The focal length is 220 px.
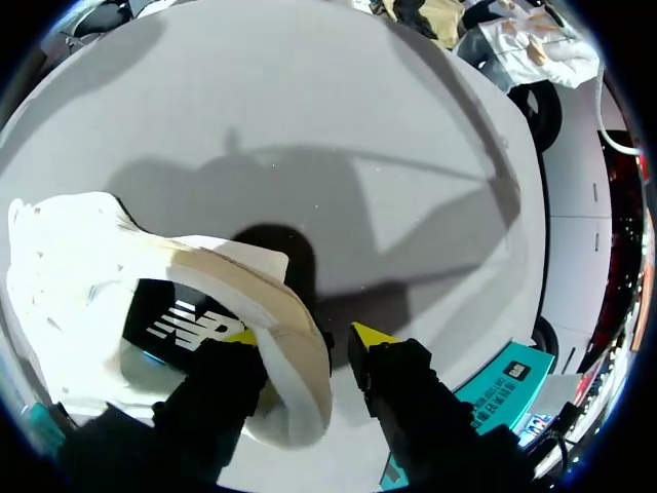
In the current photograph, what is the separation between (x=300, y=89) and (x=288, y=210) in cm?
11.1

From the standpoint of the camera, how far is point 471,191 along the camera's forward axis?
230 mm

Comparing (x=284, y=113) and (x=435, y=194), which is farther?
(x=435, y=194)

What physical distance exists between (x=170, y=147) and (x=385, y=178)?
7.30 inches

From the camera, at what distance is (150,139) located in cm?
11.9

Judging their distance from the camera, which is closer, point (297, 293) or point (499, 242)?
point (297, 293)

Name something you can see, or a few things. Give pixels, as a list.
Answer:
- dark insole [175,317]

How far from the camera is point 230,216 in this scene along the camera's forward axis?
5.79 inches

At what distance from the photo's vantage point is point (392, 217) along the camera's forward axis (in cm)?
19.0

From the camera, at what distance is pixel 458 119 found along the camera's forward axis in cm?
22.1

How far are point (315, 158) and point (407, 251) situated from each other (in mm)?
119

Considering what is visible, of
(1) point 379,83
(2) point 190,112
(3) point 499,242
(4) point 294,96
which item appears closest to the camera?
(2) point 190,112

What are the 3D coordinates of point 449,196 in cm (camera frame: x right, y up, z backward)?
(14.6, 5.6, -21.4)

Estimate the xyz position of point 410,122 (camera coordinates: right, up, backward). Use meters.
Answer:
(0.095, 0.132, -0.193)

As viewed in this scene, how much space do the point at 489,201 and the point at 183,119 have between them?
0.380 meters

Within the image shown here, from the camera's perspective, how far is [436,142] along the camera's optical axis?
8.10 inches

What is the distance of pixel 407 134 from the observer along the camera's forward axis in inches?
7.53

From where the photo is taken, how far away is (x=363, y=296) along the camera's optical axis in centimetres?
18.5
